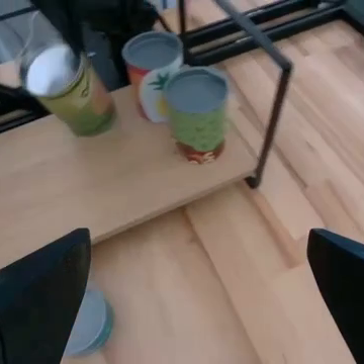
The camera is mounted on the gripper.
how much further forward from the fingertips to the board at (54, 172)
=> 27 cm.
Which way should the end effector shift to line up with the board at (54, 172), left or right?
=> Left.
